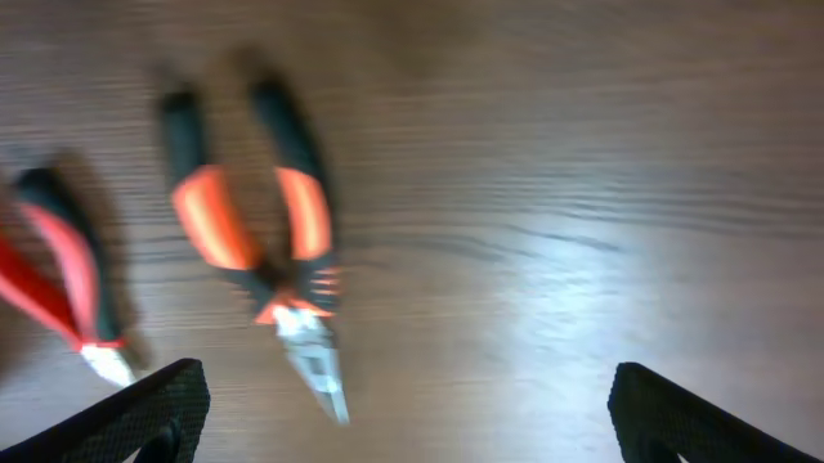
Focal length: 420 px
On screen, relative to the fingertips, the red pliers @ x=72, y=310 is higher.
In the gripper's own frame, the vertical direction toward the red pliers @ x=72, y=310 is down.
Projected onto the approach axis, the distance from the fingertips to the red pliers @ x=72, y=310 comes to 77 mm.
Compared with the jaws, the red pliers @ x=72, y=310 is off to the left.
